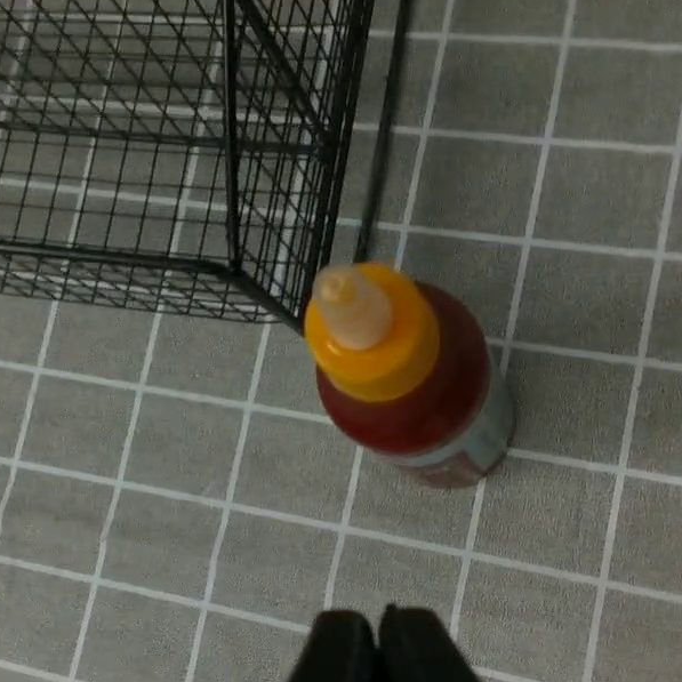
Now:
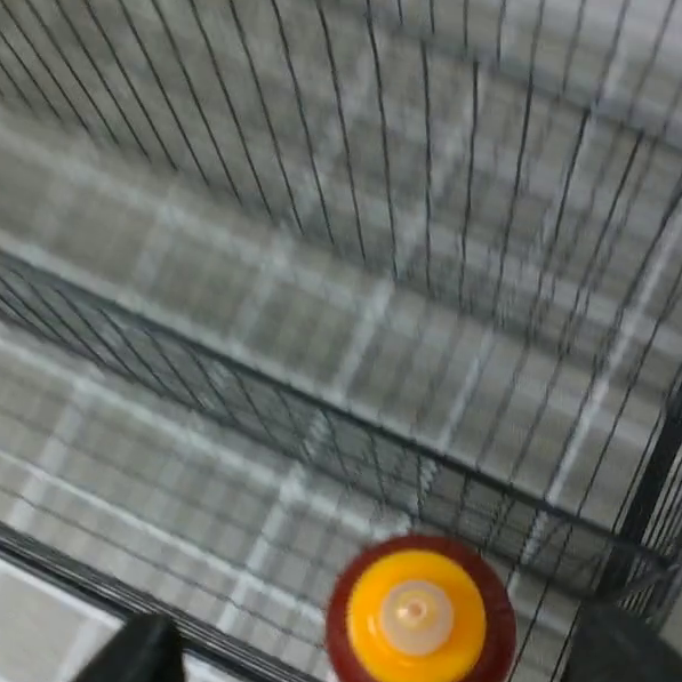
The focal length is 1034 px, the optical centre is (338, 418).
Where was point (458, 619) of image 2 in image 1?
moved
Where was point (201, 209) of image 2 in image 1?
out of view
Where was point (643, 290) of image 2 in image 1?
out of view
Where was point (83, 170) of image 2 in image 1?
out of view
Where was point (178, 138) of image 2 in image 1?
out of view
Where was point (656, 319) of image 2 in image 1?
out of view
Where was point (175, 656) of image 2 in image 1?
on the gripper
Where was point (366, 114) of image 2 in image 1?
out of view
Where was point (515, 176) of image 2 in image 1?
out of view
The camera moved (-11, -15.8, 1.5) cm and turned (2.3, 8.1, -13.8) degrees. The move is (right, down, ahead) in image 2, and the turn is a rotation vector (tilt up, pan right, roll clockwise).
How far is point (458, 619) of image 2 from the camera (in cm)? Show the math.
In image 1: it moved, so can't triangulate
Depth ≈ 23.1 cm
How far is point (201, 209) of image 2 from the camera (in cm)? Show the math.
In image 1: out of view, so can't triangulate
Depth ≈ 42.5 cm
